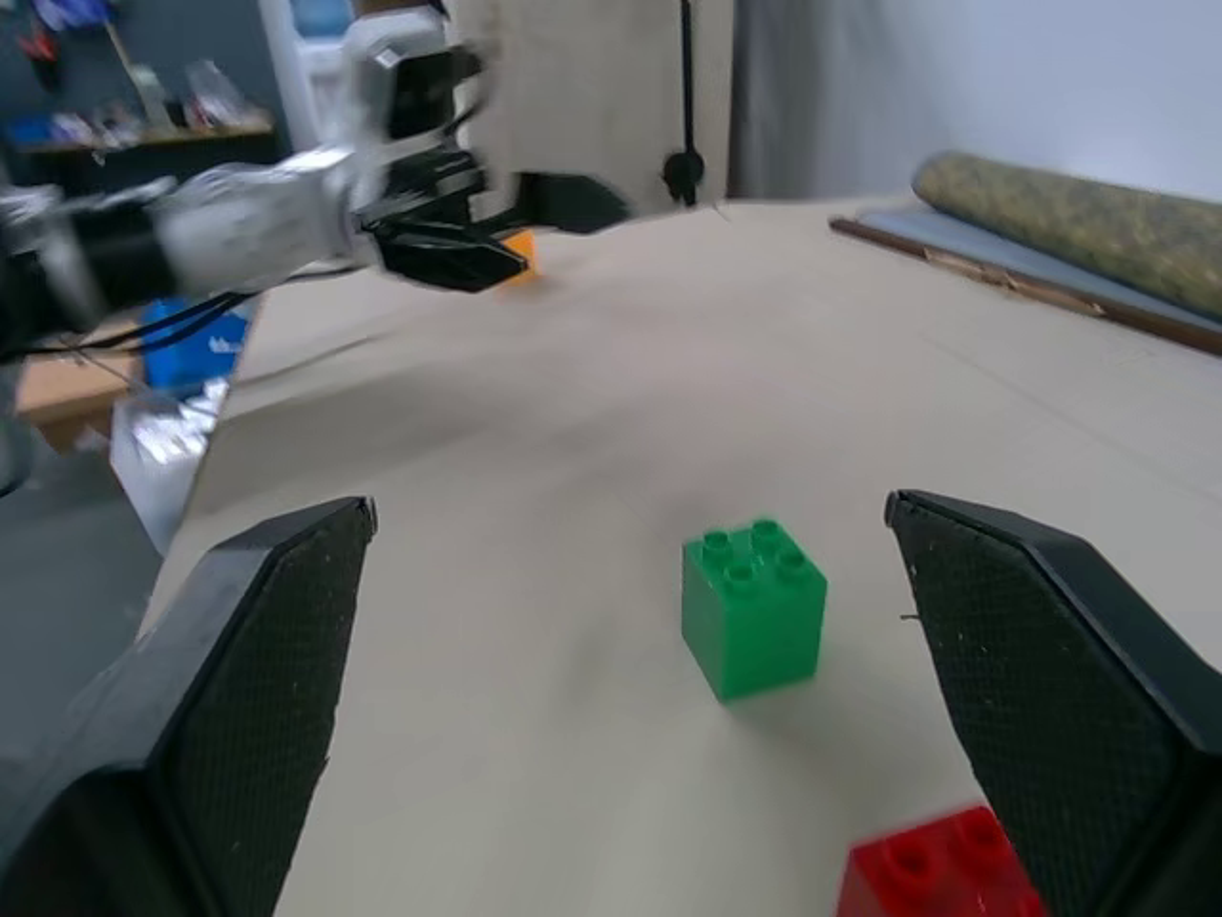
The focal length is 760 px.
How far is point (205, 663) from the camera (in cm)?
6.2
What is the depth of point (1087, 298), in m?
0.468
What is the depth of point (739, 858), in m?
0.179
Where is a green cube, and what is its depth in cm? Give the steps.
Pixel: (753, 608)
Opposite edges: (733, 530), (777, 689)
Size in the image = sqrt((777 - 733)**2 + (689 - 530)**2) = 165 px
Real size ~ 4.9 cm
Depth = focal length * real size / size in the image = 760 * 4.9 / 165 = 22.6 cm
